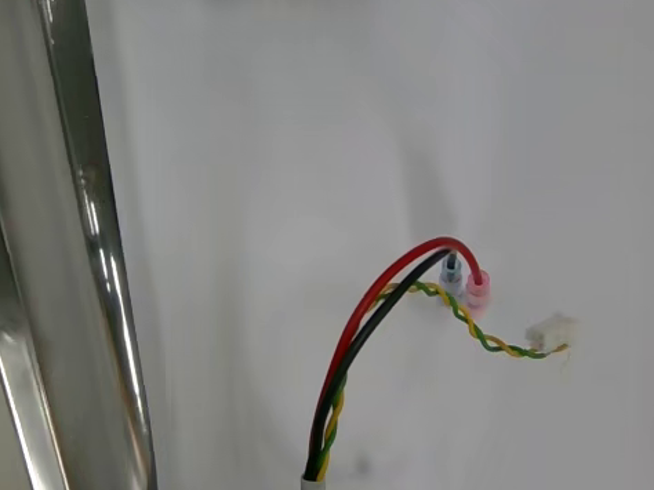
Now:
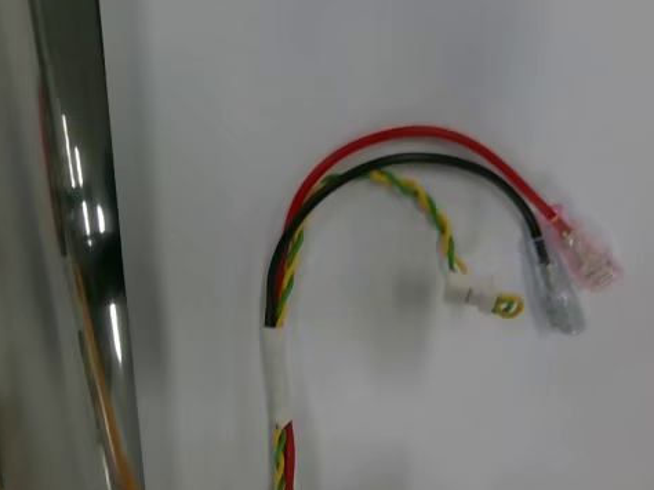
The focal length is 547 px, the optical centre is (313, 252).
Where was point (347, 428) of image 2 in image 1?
[291, 364]
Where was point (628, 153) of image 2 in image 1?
[456, 146]
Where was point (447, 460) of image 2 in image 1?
[370, 386]
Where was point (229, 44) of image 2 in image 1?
[179, 98]
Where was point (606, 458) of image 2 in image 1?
[492, 378]
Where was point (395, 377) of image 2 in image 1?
[321, 322]
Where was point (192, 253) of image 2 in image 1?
[168, 239]
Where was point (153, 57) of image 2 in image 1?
[132, 110]
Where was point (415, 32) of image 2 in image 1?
[298, 79]
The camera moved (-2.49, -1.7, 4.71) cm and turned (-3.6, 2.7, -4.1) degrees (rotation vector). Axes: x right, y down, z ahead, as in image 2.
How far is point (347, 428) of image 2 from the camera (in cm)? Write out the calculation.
Same point in image 1: (291, 364)
Lens distortion: small
With the camera's turn undone = (291, 364) rotated by (3.6, -2.7, 4.1) degrees = (259, 326)
Disparity in y = 326 - 428 = -102 px
Pixels from centre = 326 - 252 = 74 px
Depth = (focal length * move down - pixels from centre * move ahead) / disparity = (547 * (-1.7) - 74 * 4.71) / (-102) = (-929.9 - 348.54) / (-102) = -1278.44 / (-102) = 12.5 cm
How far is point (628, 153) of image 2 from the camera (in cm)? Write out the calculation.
Same point in image 1: (456, 146)
Lens distortion: small
With the camera's turn undone = (456, 146) rotated by (3.6, -2.7, 4.1) degrees = (439, 121)
Disparity in x = 439 - 628 = -189 px
Pixels from centre = 439 - 313 = 126 px
Depth = (focal length * move right - pixels from centre * move ahead) / disparity = (547 * (-2.49) - 126 * 4.71) / (-189) = (-1362.03 - 593.46) / (-189) = -1955.49 / (-189) = 10.3 cm
